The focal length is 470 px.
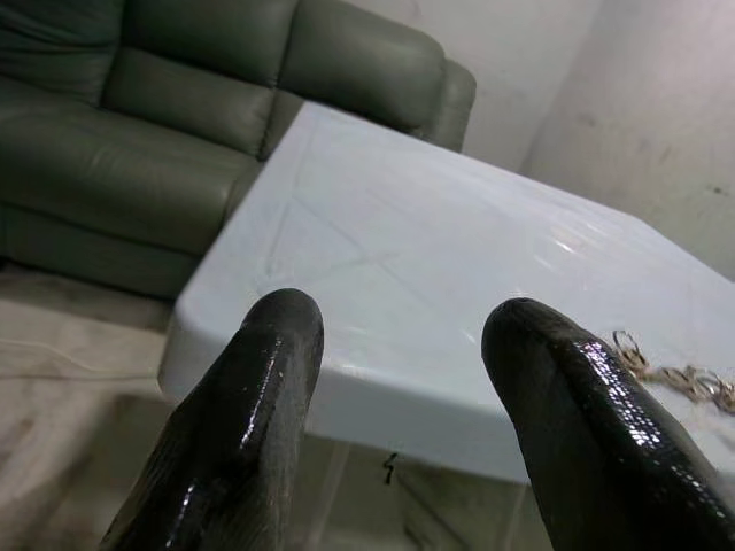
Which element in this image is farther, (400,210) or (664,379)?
(400,210)

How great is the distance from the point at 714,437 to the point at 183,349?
308 millimetres

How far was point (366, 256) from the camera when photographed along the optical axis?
1.121ft

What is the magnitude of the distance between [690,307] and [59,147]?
1.195 m

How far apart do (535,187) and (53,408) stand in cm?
104.8

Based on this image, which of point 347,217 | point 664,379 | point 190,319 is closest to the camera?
point 190,319

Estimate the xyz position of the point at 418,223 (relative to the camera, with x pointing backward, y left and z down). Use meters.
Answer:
(-0.462, -0.042, -0.050)

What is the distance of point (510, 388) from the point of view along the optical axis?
95 mm

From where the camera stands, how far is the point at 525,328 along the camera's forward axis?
90mm

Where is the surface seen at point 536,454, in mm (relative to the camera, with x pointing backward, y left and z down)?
(-81, -28, 31)

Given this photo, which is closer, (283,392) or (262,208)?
(283,392)

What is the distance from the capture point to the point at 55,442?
2.887 ft

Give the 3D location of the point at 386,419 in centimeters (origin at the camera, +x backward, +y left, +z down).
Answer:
(-22.0, -0.5, 6.9)

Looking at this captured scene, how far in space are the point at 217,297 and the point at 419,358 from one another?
10.7 cm

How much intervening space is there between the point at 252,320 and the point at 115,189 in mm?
1109

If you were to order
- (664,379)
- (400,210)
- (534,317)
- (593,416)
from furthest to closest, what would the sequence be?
(400,210)
(664,379)
(534,317)
(593,416)

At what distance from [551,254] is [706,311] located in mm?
200

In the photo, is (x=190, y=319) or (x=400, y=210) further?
(x=400, y=210)

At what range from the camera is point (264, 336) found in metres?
0.077

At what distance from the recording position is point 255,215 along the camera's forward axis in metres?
0.332

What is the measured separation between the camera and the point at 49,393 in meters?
0.952

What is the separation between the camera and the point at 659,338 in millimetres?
409

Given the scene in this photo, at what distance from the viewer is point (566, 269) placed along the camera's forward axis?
1.647 ft
